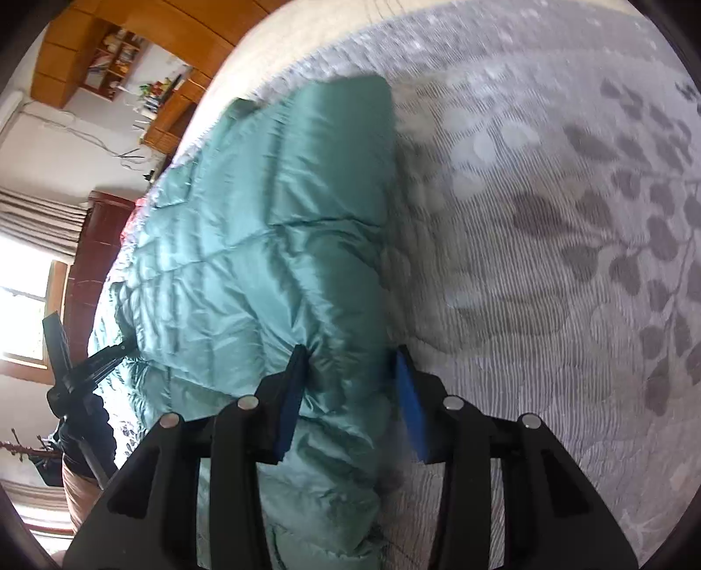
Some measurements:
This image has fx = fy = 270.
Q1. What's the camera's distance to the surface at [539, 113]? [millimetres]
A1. 105

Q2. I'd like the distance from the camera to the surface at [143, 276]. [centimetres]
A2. 22.9

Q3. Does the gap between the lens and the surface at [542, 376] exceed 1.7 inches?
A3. yes

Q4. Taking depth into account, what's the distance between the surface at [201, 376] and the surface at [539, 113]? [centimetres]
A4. 28.7

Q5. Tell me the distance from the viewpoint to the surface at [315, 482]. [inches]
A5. 4.5

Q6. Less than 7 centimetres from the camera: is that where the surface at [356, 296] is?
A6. no

